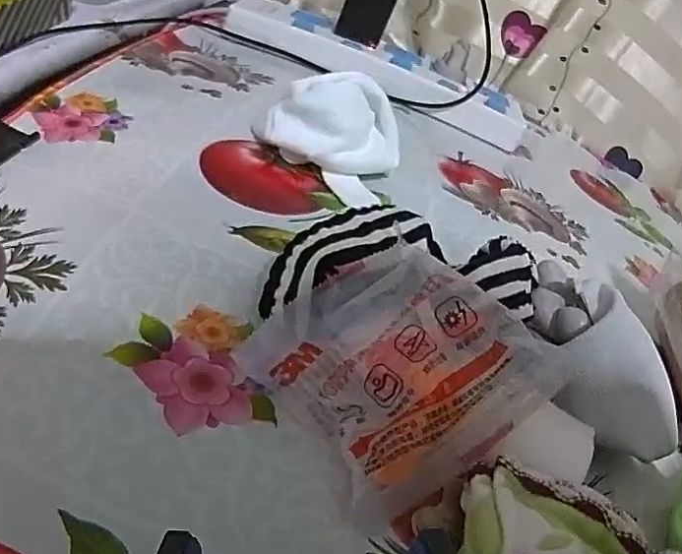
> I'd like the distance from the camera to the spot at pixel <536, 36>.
Depth: 549 mm.
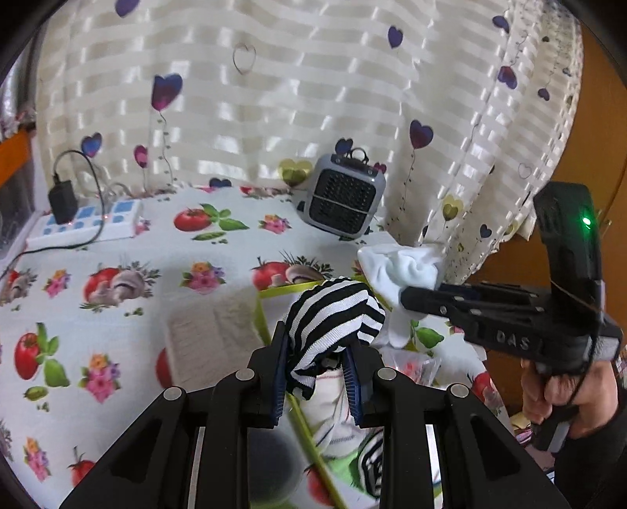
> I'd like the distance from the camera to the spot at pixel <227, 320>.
Depth: 185 mm.
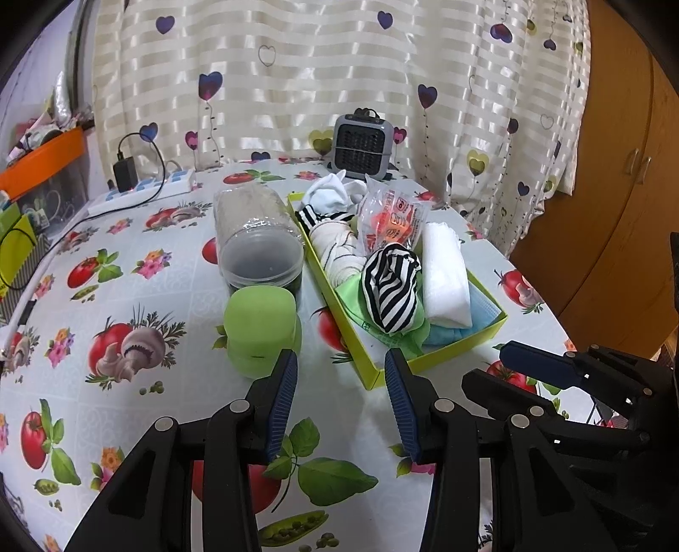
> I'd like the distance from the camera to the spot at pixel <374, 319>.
Depth: 211 mm.
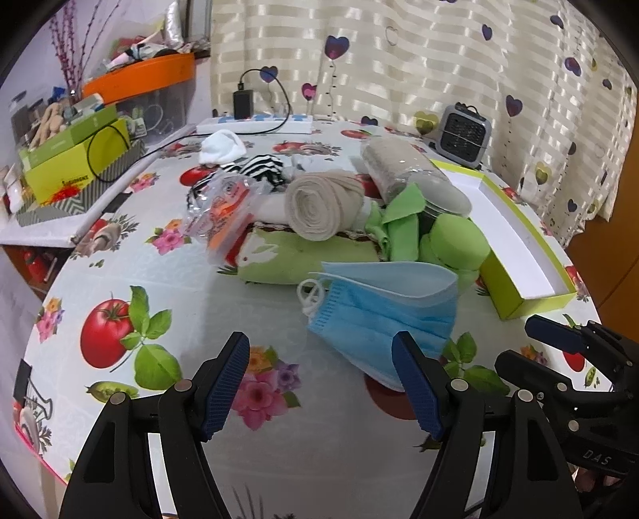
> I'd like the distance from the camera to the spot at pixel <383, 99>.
Depth: 487 mm.
